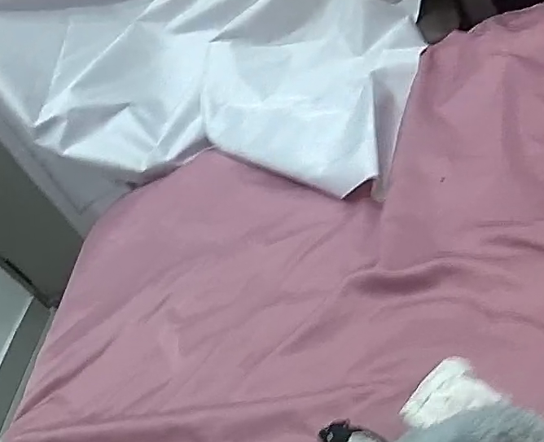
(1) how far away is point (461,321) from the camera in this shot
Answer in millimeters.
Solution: about 309 millimeters
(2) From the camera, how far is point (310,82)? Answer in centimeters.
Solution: about 60.4 centimeters
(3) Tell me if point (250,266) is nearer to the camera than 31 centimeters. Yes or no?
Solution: no
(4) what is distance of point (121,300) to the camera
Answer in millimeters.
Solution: about 526 millimeters
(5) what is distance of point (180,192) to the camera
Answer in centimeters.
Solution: about 59.2 centimeters
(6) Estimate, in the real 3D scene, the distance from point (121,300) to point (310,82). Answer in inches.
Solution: about 11.1 inches
